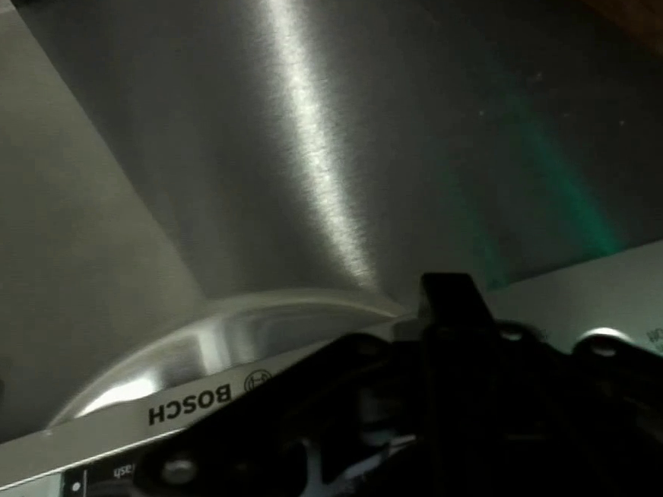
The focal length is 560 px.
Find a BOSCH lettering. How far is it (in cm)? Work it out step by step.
Location: (182, 409)
Opposite edges: (148, 416), (230, 392)
Size in pixels = √((230 - 148)² + (416 - 392)²) = 85 px
Physical size ≈ 3.4 cm
Distance from the camera = focal length · physical size / size in pixels = 560 · 3.4 / 85 = 22.4 cm
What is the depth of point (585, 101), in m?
0.33
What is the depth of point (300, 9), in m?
0.51
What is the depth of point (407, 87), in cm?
37.7
